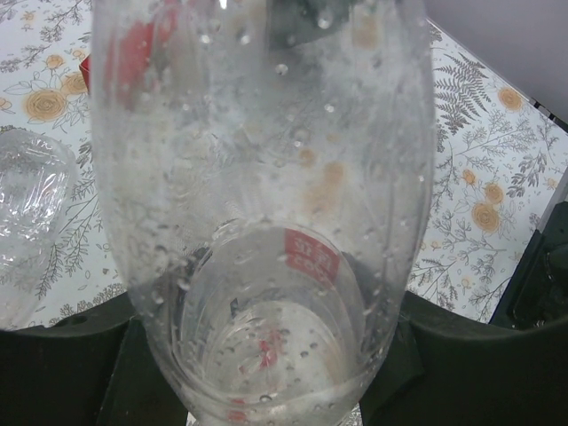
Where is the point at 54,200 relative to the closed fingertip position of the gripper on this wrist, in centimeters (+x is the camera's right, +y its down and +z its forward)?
(-21.6, -3.4, 18.7)

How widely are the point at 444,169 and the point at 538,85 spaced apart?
27.2 centimetres

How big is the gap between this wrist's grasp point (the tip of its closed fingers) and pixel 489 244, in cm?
38.1

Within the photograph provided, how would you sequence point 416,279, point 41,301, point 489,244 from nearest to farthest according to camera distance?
point 41,301
point 416,279
point 489,244

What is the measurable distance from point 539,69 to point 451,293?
408 millimetres

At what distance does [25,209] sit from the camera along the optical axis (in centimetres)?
32.8

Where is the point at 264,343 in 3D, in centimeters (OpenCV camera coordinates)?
(-0.3, 2.8, 7.6)

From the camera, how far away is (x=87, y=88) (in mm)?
380

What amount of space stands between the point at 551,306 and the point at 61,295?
529mm

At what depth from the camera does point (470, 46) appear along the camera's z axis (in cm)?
57.2

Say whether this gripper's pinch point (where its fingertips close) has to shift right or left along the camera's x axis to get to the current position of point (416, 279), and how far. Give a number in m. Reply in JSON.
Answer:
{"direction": "right", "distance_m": 0.158}

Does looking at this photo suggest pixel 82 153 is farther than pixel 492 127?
No

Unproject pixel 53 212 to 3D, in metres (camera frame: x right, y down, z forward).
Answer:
(-0.215, -0.004, 0.332)

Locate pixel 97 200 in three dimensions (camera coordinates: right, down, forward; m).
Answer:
(-0.179, -0.016, 0.345)

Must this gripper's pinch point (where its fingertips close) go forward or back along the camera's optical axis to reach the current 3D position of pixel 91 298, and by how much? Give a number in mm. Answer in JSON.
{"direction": "forward", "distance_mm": 165}

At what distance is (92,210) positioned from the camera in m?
0.34

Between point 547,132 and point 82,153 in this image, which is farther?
point 547,132

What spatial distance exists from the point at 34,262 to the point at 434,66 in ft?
1.85

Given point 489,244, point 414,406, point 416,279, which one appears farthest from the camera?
point 489,244

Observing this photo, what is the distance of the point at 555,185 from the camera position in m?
0.48

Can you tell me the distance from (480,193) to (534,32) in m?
0.28

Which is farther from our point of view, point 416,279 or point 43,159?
point 416,279

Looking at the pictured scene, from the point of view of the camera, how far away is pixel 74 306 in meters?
0.31

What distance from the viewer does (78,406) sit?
0.06m

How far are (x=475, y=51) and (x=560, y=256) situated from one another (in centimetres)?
36.2

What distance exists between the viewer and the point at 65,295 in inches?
12.24

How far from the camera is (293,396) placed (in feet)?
0.24
